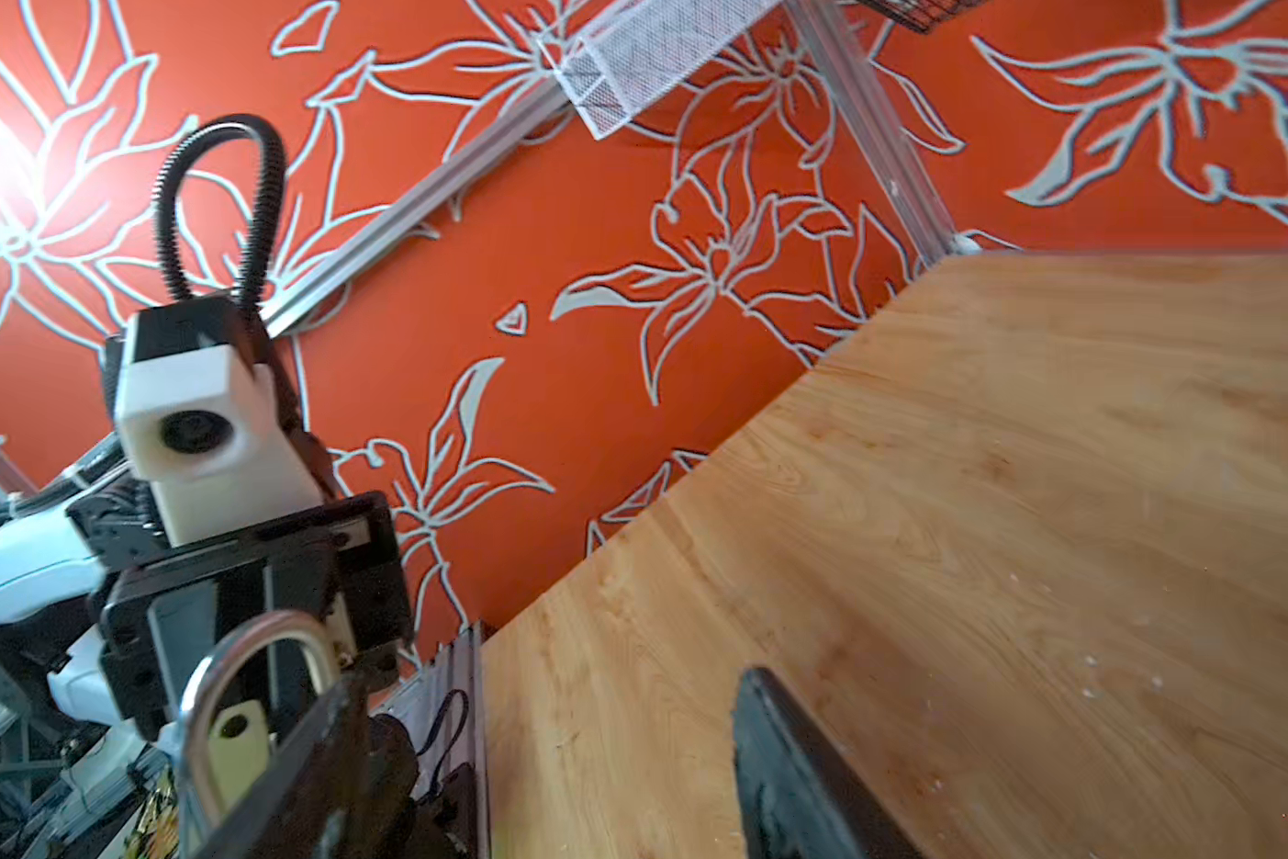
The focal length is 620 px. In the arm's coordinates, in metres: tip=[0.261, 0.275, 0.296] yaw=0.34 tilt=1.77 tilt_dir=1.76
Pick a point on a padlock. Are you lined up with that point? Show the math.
Padlock: at (234, 736)
Spot straight below the gripper: below the image
Error right in the image ≈ -0.107 m
Error up in the image ≈ 0.064 m
Image right, in the arm's axes = (cos(yaw), sin(yaw)) = (cos(0.34), sin(0.34)) = (0.943, 0.333)
Image up, in the arm's axes = (-sin(yaw), cos(yaw)) = (-0.333, 0.943)
Move = error right × image right + error up × image up = -0.107 × (0.943, 0.333) + 0.064 × (-0.333, 0.943) = (-0.122, 0.025) m
Target = tip + move = (0.261, 0.275) + (-0.122, 0.025) = (0.139, 0.300) m
Length of the move = √((-0.122)² + 0.025²) = 0.125 m
Lined up (within 0.02 m)? 0.125 ≥ 0.02, so no
